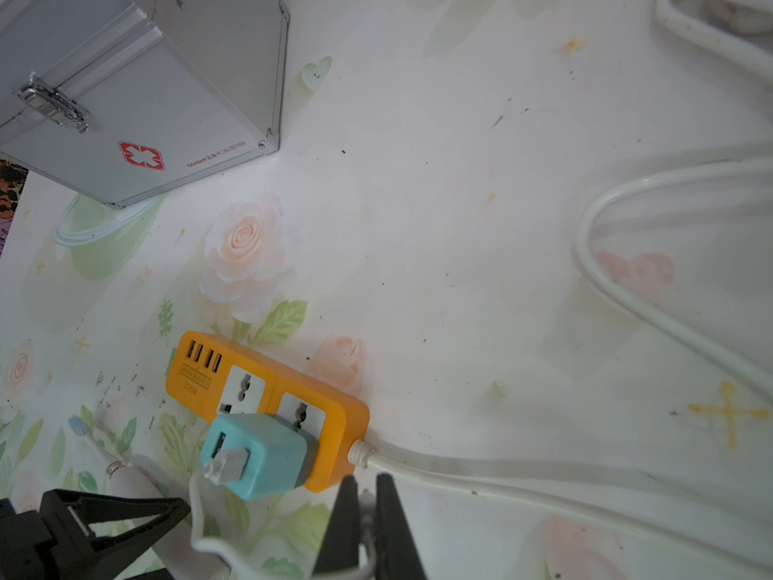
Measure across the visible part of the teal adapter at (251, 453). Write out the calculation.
Actual size ~ 5.7 cm
Edge pixels: (210, 428), (301, 484)
Size in the image = sqrt((301 - 210)**2 + (484 - 428)**2) = 107 px
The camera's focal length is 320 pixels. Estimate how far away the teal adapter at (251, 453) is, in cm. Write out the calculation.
Depth = focal length * actual size / size in the image = 320 * 5.7 / 107 = 17.0 cm
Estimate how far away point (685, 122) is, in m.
0.18
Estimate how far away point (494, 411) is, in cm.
18.5
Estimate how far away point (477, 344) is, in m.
0.20
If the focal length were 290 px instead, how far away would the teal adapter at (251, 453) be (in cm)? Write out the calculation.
Depth = focal length * actual size / size in the image = 290 * 5.7 / 107 = 15.4 cm
